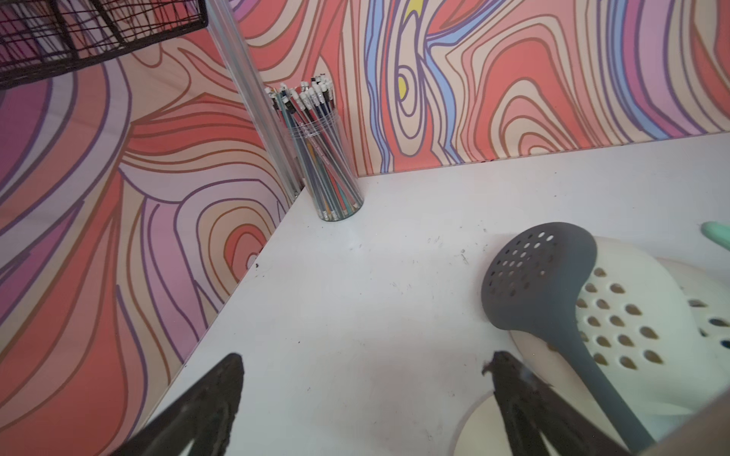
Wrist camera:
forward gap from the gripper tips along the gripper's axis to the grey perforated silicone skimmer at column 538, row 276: 9 centimeters.
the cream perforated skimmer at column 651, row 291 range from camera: 16 centimeters.
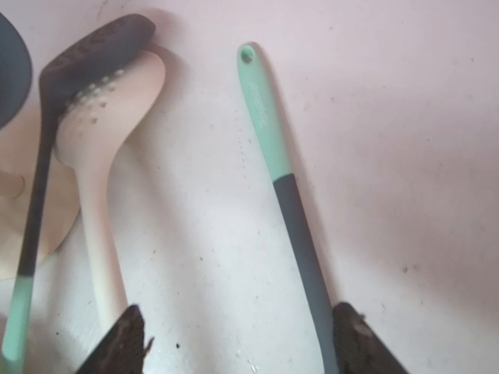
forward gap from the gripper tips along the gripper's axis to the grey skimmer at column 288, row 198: 11 centimeters.
